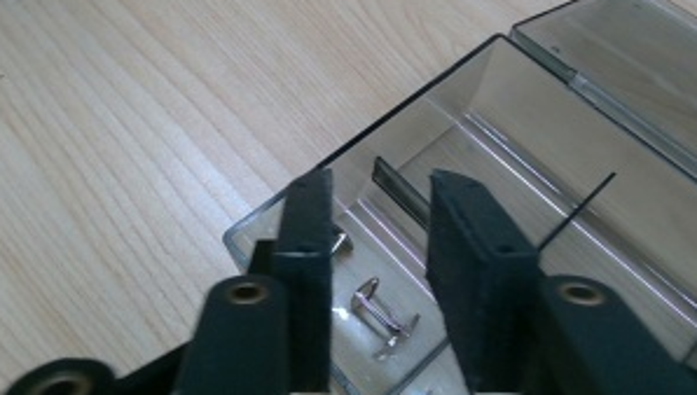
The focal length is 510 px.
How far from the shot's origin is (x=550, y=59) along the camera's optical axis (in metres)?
0.18

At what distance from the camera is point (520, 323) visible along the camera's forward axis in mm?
78

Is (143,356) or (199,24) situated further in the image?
(199,24)

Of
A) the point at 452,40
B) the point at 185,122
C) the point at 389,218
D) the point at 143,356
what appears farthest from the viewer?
the point at 452,40

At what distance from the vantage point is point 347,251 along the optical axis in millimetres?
188

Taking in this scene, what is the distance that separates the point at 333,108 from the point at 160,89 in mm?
77

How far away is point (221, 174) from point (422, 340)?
100mm

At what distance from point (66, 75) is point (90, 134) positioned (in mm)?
36

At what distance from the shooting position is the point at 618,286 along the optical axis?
0.607 ft

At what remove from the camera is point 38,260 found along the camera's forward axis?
0.606 ft

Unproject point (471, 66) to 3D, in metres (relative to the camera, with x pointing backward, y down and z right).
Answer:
(-0.181, -0.047, 0.044)

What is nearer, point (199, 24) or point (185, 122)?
point (185, 122)

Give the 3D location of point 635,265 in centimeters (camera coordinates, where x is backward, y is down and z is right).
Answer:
(-18.8, 2.5, 10.5)

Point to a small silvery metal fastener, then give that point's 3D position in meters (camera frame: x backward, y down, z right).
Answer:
(380, 314), at (-0.178, 0.040, 0.011)

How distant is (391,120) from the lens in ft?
0.54

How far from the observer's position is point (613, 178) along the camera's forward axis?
0.600ft

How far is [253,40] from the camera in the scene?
0.773 ft

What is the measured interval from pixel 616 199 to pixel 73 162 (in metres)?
0.21
